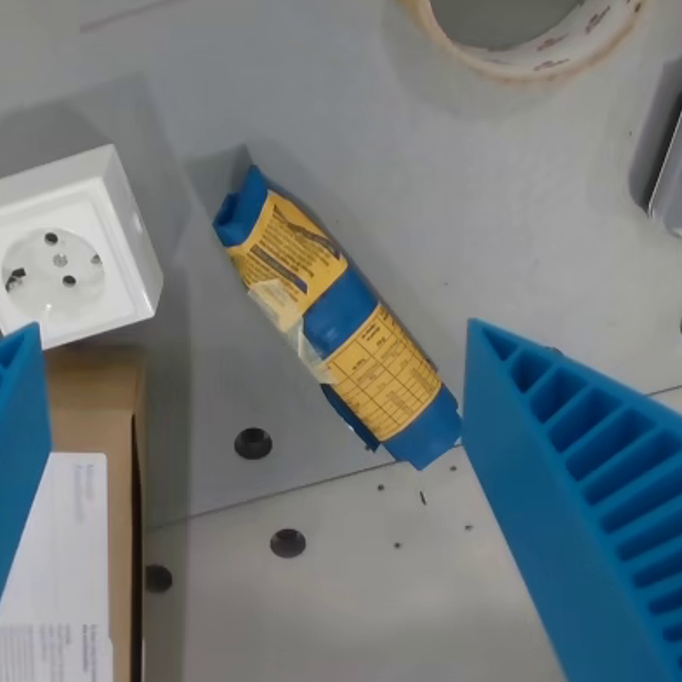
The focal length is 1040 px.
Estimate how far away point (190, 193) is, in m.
0.442
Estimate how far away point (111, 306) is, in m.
0.413
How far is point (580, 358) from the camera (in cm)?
48.2
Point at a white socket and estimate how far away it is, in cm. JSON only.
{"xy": [56, 243], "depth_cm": 41.6}
